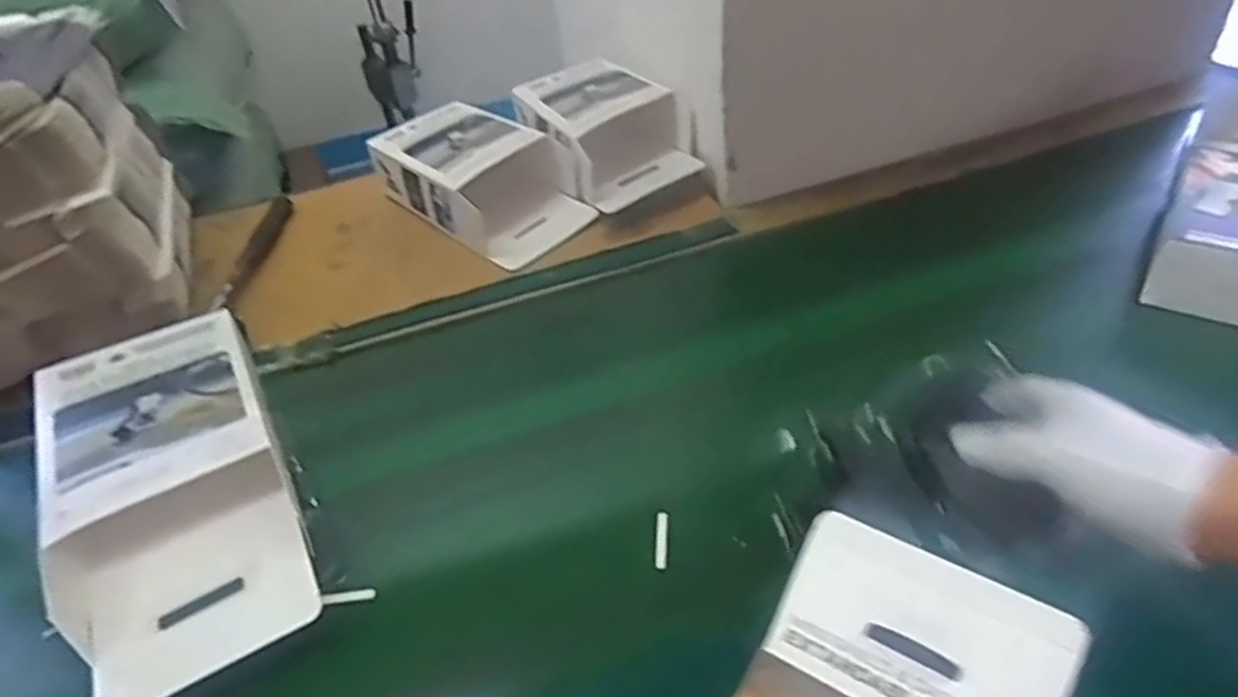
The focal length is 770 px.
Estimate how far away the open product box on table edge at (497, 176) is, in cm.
87.7
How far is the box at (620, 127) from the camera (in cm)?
92.0
